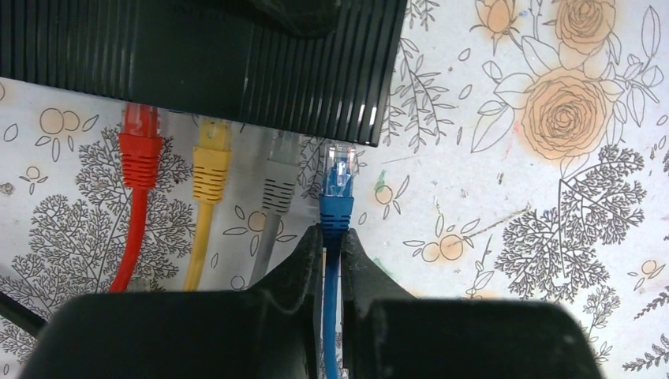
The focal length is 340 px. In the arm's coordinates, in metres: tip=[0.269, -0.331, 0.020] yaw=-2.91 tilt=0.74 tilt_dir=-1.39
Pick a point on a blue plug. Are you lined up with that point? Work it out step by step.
Blue plug: at (340, 178)
Spot straight below the gripper: (330, 231)
Error right in the picture ≈ 0.003 m
Error up in the picture ≈ 0.026 m
Picture right, in the arm's axes = (cos(yaw), sin(yaw)) = (cos(-2.91), sin(-2.91)) = (-0.973, -0.230)
Picture up, in the arm's axes = (-sin(yaw), cos(yaw)) = (0.230, -0.973)
Move = error right × picture right + error up × picture up = 0.003 × (-0.973, -0.230) + 0.026 × (0.230, -0.973) = (0.003, -0.026) m
New position = tip + move = (0.269, -0.331) + (0.003, -0.026) = (0.272, -0.357) m
Distance to move = √(0.003² + (-0.026)²) = 0.026 m
Lined up (within 0.02 m)? 0.026 ≥ 0.02, so no
